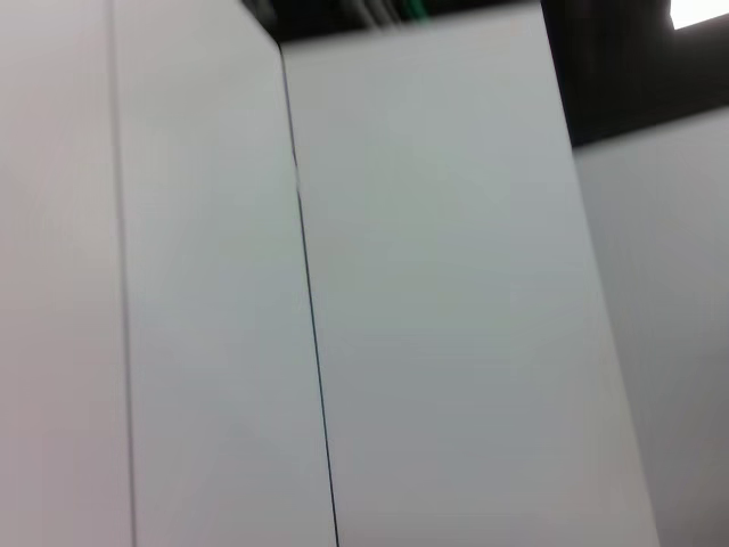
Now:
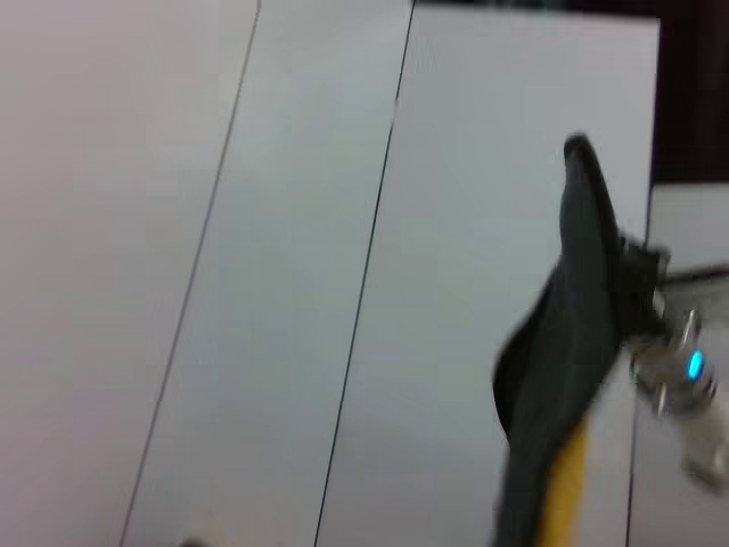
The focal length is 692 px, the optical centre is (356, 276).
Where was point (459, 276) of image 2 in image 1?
[417, 351]
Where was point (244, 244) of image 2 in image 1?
[178, 427]
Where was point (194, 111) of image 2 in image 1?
[75, 316]
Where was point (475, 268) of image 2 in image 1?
[431, 338]
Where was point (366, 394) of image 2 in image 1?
[355, 510]
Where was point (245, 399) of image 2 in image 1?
out of view
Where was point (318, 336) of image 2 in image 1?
[288, 473]
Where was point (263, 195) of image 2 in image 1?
[184, 360]
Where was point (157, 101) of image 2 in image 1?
[27, 331]
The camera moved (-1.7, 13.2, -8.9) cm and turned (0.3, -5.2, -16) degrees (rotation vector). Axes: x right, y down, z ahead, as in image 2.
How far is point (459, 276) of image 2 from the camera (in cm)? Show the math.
Match in image 1: (417, 351)
Lens distortion: small
With the camera's turn undone = (417, 351) rotated by (-0.3, 5.2, 16) degrees = (456, 378)
Parallax in y = 378 − 276 = 102 px
Pixels from centre = 378 − 276 = 102 px
Depth = (focal length × move down − pixels from centre × move ahead) ÷ parallax = (692 × 13.2 − 102 × (-8.9)) ÷ 102 = (9134.4 − (-907.8)) ÷ 102 = 10042.2 ÷ 102 = 98.5 cm
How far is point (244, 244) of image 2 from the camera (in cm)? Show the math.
Match in image 1: (178, 427)
Lens distortion: small
With the camera's turn undone = (178, 427) rotated by (-0.3, 5.2, 16) degrees = (208, 382)
Parallax in y = 382 − 244 = 138 px
Pixels from centre = 382 − 276 = 106 px
Depth = (focal length × move down − pixels from centre × move ahead) ÷ parallax = (692 × 13.2 − 106 × (-8.9)) ÷ 138 = (9134.4 − (-943.4)) ÷ 138 = 10077.8 ÷ 138 = 73.0 cm
